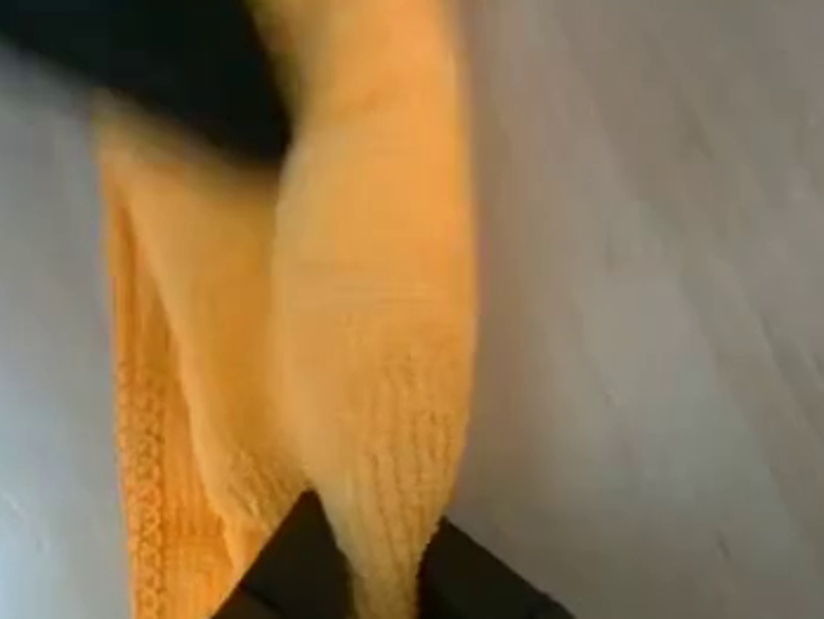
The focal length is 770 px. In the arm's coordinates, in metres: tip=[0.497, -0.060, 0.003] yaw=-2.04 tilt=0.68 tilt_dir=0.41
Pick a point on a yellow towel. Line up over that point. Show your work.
Yellow towel: at (293, 277)
Spot straight below the gripper: (391, 536)
Error right in the image ≈ -0.002 m
Error up in the image ≈ 0.035 m
Image right, in the arm's axes = (cos(yaw), sin(yaw)) = (cos(-2.04), sin(-2.04)) = (-0.452, -0.892)
Image up, in the arm's axes = (-sin(yaw), cos(yaw)) = (0.892, -0.452)
Move = error right × image right + error up × image up = -0.002 × (-0.452, -0.892) + 0.035 × (0.892, -0.452) = (0.032, -0.014) m
Goal = tip + move = (0.497, -0.060) + (0.032, -0.014) = (0.529, -0.074) m
Distance to move = √(0.032² + (-0.014)²) = 0.035 m
Lined up to begin with (within 0.02 m)? 0.035 ≥ 0.02, so no
